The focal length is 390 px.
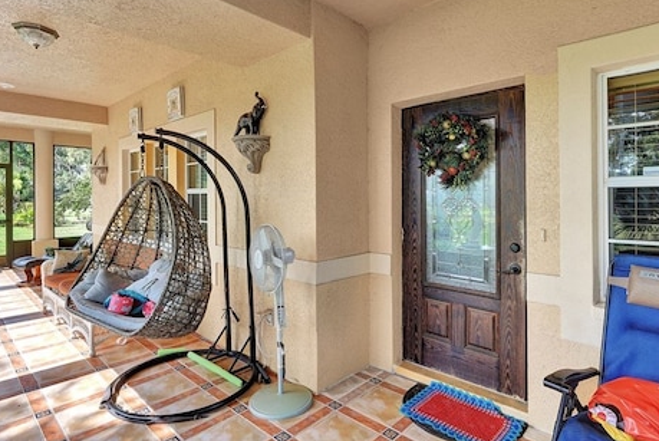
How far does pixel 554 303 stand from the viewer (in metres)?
2.27

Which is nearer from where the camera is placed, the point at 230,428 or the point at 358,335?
the point at 230,428

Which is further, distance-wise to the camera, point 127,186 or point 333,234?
point 127,186

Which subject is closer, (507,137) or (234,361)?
(507,137)

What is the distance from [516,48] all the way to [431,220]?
133cm

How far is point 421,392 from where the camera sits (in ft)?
9.30

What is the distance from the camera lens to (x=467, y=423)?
2.44m

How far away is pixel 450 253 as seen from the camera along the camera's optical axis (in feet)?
9.67

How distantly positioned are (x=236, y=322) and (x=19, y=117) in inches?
174

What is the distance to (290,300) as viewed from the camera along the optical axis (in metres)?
3.07

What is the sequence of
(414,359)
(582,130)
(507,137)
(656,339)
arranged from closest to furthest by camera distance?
1. (656,339)
2. (582,130)
3. (507,137)
4. (414,359)

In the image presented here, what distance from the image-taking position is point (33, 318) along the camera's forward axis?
4.66 metres

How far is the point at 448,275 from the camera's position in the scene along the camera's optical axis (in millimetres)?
2970

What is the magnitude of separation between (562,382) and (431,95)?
199 cm

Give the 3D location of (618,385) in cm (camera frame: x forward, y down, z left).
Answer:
(167, 71, -125)

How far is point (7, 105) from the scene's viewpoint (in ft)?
16.5

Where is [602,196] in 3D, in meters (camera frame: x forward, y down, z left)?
(2.15, -0.14, -1.55)

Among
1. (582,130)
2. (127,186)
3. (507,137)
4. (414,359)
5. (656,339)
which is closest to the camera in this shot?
(656,339)

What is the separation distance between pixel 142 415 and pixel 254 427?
73cm

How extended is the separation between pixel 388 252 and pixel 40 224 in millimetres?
7701

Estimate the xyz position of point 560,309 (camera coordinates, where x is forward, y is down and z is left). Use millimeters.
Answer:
(2237, 515, -1349)

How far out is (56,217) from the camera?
26.4 ft

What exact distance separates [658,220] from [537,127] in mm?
798
